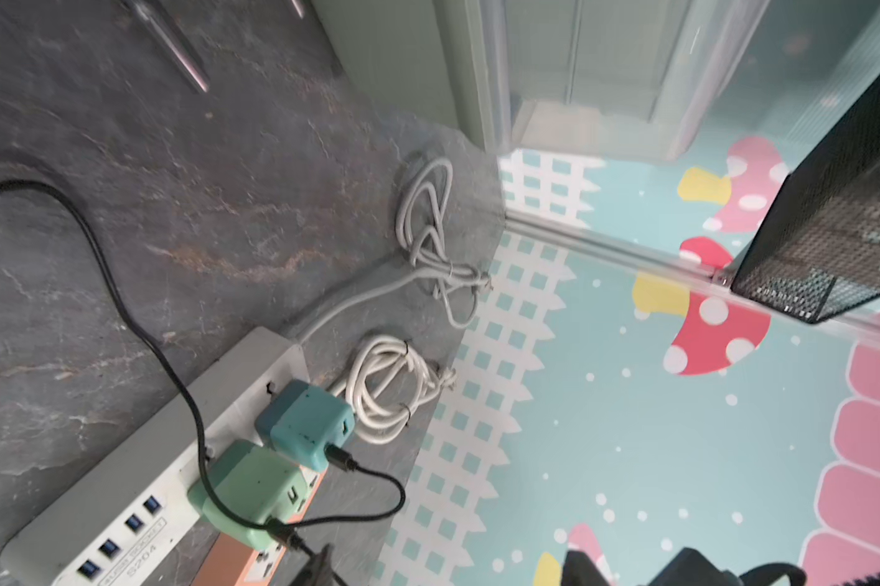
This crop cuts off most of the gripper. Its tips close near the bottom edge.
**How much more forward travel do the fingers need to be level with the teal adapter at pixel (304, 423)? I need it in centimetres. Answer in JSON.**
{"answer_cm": 14.2}

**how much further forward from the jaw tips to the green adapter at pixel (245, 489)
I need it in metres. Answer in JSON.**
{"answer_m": 0.102}

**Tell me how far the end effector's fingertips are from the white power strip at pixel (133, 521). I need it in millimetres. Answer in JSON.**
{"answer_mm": 180}

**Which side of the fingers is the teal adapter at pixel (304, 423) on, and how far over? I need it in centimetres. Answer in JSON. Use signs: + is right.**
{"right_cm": -8.4}

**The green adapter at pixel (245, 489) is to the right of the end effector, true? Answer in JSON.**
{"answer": false}

